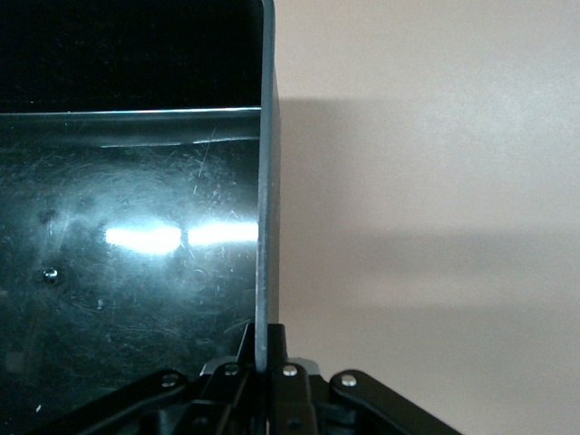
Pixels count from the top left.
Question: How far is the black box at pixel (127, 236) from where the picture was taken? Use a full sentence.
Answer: The black box at pixel (127, 236) lies at roughly 9.2in from the camera.

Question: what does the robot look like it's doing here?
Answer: gripping a container by its edge

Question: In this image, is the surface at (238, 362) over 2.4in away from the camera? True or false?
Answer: True

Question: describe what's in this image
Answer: A black gripper is at the wall of a scratched, shiny dark bin that sits on a plain pale surface.

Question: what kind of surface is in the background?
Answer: a plain, pale beige surface

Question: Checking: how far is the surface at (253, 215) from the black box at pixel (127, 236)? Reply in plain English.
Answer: Straight-line distance, the surface at (253, 215) to the black box at pixel (127, 236): 3.4in.

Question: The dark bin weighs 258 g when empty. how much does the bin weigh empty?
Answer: The empty bin weighs 258 g.

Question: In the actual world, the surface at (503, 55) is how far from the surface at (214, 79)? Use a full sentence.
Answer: distance from the surface at (503, 55) to the surface at (214, 79) is roughly 7.8in

